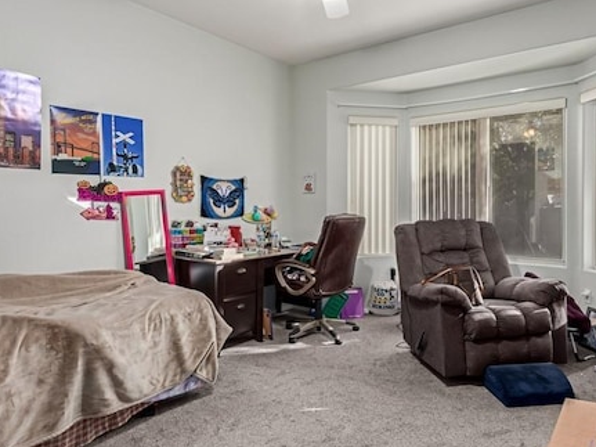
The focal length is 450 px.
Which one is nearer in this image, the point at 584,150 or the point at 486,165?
the point at 584,150

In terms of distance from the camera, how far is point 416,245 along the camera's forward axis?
3.45 meters

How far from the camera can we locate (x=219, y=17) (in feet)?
12.5

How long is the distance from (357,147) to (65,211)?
9.38 ft

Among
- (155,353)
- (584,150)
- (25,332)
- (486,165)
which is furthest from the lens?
(486,165)

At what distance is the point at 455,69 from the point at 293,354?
2817 millimetres

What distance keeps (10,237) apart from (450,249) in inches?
119

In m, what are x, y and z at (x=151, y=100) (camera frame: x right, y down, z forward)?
(-1.16, -0.99, 3.76)

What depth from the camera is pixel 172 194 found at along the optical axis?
396 centimetres

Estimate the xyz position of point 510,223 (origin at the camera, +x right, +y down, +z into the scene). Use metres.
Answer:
(2.10, 0.00, 4.27)

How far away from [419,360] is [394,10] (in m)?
2.70

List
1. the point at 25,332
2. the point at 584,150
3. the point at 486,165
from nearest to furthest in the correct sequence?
the point at 25,332, the point at 584,150, the point at 486,165

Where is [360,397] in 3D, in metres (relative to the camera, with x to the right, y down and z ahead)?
(0.37, 1.02, 2.69)

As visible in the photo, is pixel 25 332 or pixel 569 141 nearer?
pixel 25 332

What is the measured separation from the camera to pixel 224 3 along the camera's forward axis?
3.52 metres

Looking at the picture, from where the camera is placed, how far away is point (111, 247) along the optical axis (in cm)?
354

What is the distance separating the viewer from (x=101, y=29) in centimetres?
340

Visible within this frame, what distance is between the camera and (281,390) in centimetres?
285

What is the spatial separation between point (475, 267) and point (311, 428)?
6.13 ft

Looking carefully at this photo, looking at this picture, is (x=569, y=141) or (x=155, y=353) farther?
(x=569, y=141)

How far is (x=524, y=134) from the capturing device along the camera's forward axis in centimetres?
413

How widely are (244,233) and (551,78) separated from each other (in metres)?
3.23

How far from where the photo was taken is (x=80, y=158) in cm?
332
